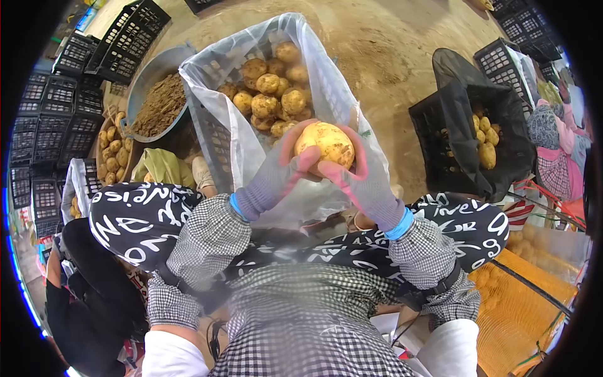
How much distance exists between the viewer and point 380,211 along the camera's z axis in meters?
0.26

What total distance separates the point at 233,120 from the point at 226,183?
147mm

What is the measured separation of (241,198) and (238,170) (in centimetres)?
18.7

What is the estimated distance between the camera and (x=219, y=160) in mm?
422

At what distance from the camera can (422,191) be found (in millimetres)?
669

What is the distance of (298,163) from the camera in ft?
0.80

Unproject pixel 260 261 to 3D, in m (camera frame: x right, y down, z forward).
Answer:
(-0.088, 0.135, 0.354)

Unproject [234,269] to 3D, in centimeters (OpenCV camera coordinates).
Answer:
(-14.1, 15.4, 34.7)

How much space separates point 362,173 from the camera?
252 mm

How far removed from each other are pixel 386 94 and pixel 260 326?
2.730 ft

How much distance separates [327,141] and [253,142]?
0.998 ft

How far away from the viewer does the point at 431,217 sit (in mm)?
328

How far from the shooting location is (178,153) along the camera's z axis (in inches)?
25.68

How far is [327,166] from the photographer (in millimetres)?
244

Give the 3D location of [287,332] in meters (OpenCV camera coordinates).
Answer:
(-0.022, 0.174, 0.193)

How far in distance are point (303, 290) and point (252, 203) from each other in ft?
0.58

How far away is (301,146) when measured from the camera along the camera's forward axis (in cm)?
26.2
